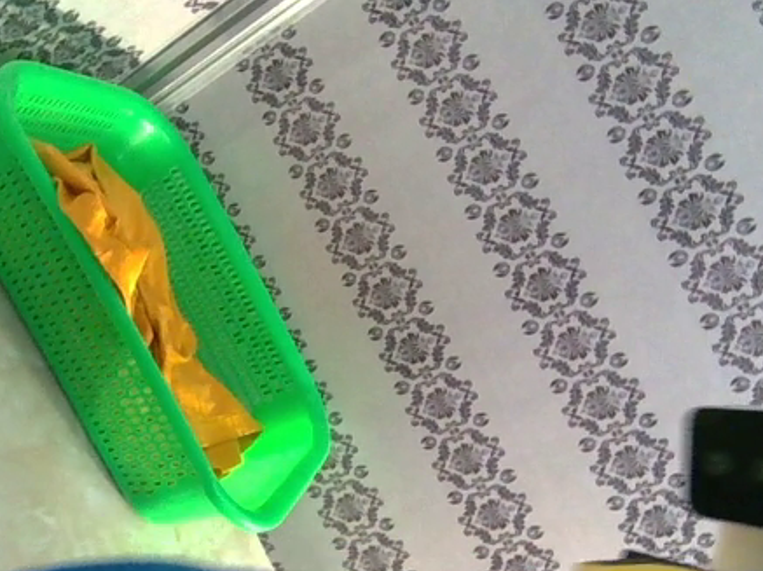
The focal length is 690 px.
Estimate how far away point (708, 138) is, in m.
0.563
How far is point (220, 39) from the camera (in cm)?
66.1
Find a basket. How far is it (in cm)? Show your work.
Pixel: (121, 334)
Opposite edges: (8, 64), (273, 528)
Size in the image = sqrt((273 - 8)**2 + (528 - 64)**2) = 534 px
Actual size ~ 36.6 cm
Distance from the camera = focal length * actual size / size in the image = 690 * 36.6 / 534 = 47.3 cm
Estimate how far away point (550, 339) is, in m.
0.627
